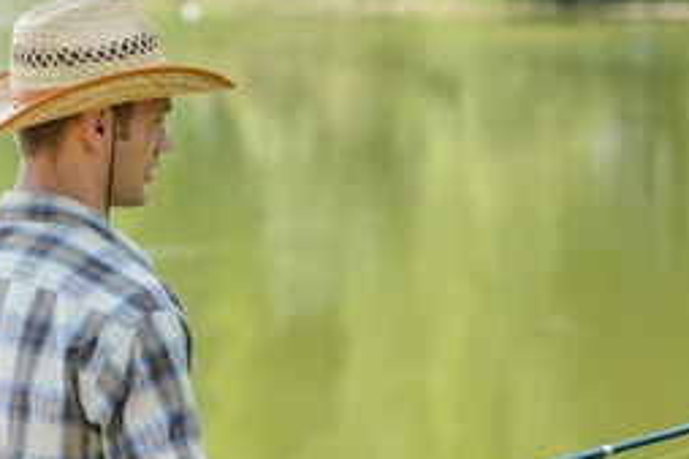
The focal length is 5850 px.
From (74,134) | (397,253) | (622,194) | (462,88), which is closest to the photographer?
(74,134)

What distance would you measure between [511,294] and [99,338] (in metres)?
15.6

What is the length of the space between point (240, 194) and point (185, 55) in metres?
23.7

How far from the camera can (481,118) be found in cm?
3924

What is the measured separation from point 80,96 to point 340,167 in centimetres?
2626

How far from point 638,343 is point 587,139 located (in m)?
16.9

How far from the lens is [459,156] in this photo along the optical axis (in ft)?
109

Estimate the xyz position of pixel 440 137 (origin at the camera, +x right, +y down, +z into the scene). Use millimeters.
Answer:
(593, -568, 36035)

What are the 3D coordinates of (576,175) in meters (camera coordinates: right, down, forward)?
(1.23, -0.29, 30.98)

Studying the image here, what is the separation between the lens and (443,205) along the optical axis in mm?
27985

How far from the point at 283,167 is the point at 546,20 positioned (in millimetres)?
44394

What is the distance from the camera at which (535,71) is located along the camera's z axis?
50.9 metres

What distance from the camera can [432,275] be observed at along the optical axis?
22.5 m

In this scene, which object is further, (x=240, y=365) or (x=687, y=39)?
(x=687, y=39)

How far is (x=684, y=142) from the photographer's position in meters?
35.2

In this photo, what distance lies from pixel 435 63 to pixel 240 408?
37591mm

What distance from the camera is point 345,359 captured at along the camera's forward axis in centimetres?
1820

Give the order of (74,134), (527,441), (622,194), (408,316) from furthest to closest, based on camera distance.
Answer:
(622,194)
(408,316)
(527,441)
(74,134)

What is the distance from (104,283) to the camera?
5.94 m

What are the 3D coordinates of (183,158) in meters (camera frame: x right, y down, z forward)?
(-0.94, -0.41, 34.11)

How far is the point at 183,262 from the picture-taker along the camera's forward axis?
23681mm

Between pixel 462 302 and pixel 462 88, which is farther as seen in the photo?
pixel 462 88

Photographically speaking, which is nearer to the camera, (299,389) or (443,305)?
(299,389)
